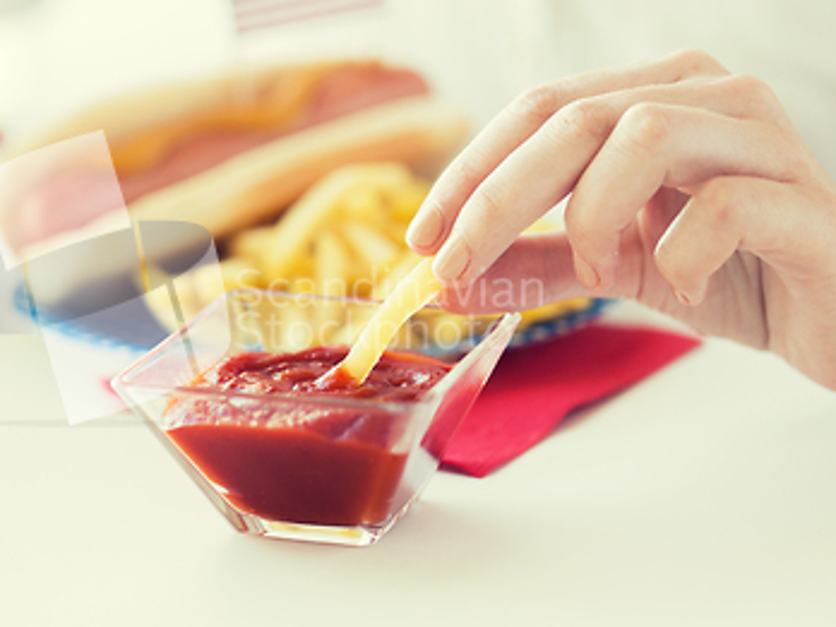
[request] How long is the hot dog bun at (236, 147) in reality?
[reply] Measured end to end, the hot dog bun at (236, 147) is approximately 13.2 centimetres.
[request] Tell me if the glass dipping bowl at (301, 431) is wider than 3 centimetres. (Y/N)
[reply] Y
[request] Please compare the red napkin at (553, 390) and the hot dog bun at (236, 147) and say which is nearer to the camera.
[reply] Of the red napkin at (553, 390) and the hot dog bun at (236, 147), the shallower in depth is the red napkin.
